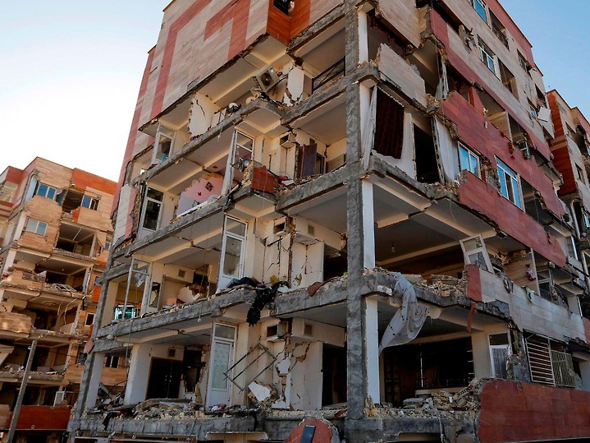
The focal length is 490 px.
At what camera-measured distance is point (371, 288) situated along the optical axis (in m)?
13.1

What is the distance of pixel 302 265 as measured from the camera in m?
18.1

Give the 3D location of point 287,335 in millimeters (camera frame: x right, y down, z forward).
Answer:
(-185, 3760, 16516)

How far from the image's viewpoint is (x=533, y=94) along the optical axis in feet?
101

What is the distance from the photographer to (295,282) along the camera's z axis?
17.7m

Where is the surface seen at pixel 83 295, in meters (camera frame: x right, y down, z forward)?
(-15.13, 5.25, 37.26)

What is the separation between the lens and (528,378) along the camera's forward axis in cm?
1691

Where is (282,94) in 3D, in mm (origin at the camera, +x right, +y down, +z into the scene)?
(-479, -5581, 21414)

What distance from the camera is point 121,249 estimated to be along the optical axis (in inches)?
1020

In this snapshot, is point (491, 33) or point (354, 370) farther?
point (491, 33)

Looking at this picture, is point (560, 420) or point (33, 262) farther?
point (33, 262)

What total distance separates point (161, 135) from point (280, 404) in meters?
16.7

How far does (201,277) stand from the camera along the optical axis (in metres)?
25.9

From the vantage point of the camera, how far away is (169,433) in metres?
15.7

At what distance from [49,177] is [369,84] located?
31.4m

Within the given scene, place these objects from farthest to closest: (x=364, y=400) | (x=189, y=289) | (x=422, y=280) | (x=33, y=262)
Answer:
(x=33, y=262) → (x=189, y=289) → (x=422, y=280) → (x=364, y=400)

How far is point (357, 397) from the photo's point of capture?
1218cm

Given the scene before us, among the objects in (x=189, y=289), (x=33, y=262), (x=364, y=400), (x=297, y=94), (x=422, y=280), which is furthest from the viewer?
(x=33, y=262)

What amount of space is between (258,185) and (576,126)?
29635 mm

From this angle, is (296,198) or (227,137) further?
(227,137)

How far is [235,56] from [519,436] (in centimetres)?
1827

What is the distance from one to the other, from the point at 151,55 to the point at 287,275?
22129mm

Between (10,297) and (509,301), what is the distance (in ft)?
109
